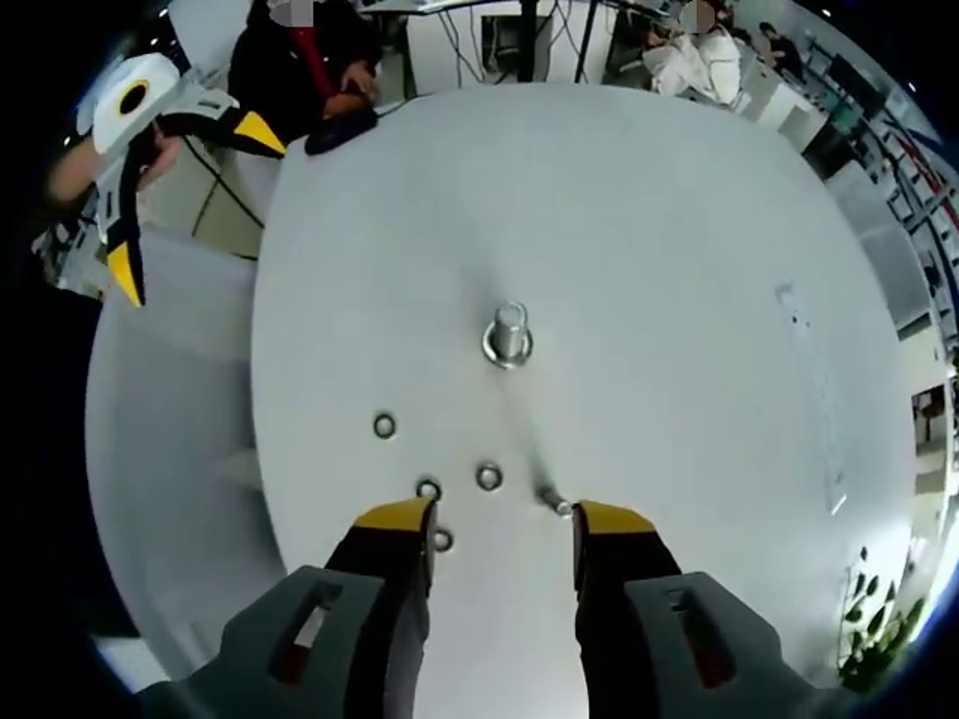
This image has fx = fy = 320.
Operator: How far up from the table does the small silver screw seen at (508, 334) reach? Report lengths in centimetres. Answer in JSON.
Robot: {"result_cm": 6.6}
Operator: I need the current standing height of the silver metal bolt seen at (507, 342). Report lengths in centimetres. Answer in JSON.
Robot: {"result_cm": 6.6}
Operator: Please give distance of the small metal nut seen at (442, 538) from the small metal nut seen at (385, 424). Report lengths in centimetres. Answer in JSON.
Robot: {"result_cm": 9.3}
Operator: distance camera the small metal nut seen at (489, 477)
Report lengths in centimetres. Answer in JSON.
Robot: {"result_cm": 21.2}
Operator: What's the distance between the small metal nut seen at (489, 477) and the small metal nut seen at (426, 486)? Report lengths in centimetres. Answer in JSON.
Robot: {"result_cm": 4.5}
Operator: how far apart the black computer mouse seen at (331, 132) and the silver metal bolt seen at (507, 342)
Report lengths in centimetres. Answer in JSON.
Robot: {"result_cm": 38.5}
